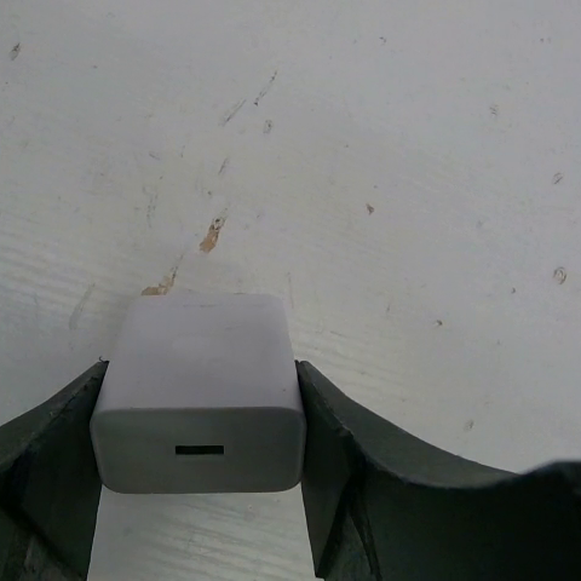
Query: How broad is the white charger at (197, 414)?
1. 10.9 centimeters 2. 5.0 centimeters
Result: 2
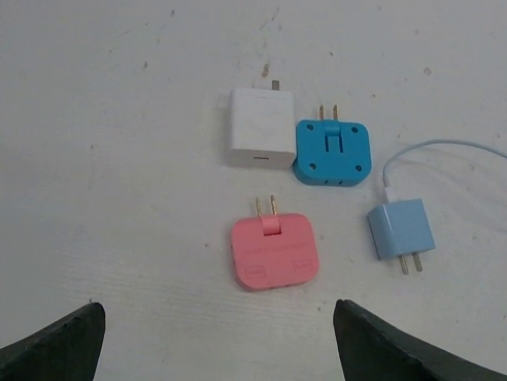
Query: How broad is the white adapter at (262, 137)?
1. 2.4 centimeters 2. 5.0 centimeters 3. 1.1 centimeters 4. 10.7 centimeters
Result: 2
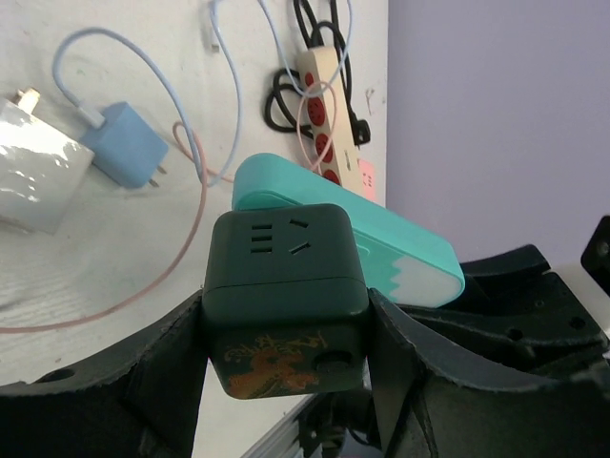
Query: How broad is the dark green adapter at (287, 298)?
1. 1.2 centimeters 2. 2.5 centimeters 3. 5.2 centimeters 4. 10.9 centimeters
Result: 3
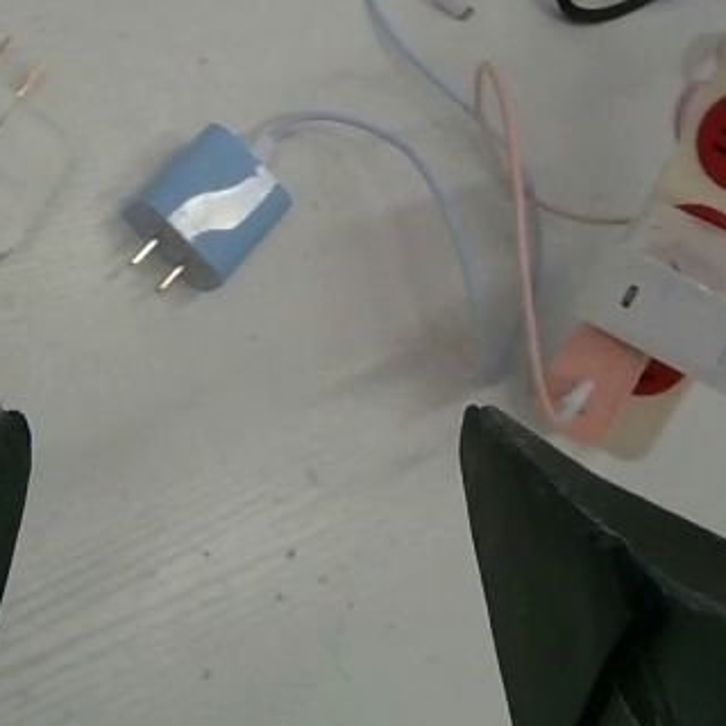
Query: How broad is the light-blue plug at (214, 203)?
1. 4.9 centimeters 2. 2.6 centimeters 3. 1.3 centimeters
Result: 1
